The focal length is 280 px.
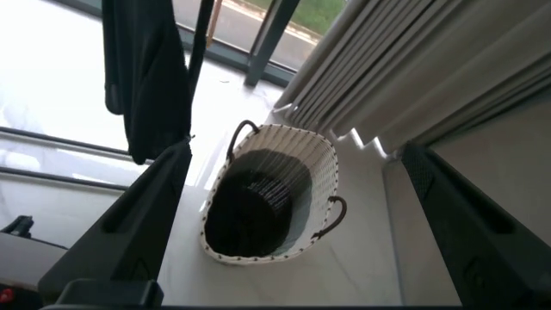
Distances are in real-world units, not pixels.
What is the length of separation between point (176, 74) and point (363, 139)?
133.0cm

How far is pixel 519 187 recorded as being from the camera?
3.669 ft

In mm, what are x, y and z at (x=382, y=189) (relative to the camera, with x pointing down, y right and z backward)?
(213, 671, -1709)

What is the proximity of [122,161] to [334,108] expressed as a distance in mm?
997

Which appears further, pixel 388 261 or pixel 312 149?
pixel 388 261

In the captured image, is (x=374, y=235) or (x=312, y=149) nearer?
(x=312, y=149)

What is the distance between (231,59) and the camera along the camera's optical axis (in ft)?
4.74

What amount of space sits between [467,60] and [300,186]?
2.812 ft

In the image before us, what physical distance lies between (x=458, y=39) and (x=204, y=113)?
108.6cm

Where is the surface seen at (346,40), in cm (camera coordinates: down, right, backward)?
(-45.2, 28.8, -109.8)

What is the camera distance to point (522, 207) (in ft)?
3.61

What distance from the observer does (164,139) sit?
589 mm

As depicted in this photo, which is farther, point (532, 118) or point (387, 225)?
point (387, 225)

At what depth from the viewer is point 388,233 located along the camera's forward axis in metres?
1.61

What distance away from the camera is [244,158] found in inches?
40.55

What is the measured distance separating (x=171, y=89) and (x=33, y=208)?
78.3cm

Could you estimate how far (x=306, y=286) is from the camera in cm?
131.7

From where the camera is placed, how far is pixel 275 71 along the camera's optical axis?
154.1cm

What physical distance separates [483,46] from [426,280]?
1099mm

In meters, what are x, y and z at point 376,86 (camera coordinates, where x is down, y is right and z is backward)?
(-0.315, 0.472, -1.273)

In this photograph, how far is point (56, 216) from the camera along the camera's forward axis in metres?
0.94
